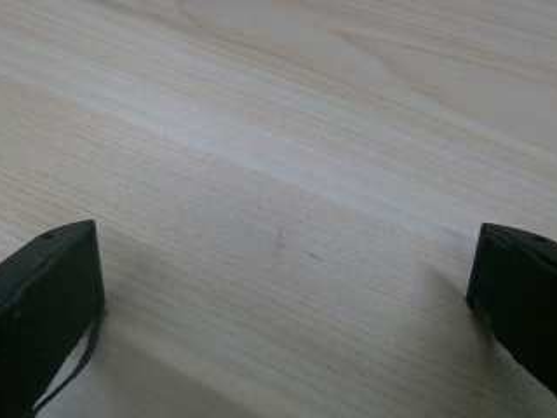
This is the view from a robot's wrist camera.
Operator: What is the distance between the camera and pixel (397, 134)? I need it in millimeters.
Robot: 125 mm
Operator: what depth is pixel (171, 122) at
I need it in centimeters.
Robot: 12.2 cm
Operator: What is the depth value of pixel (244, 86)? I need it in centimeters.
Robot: 13.1 cm
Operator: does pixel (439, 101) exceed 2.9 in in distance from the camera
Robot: yes
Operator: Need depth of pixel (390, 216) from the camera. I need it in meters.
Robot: 0.112 m
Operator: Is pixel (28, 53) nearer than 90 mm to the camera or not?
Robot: no
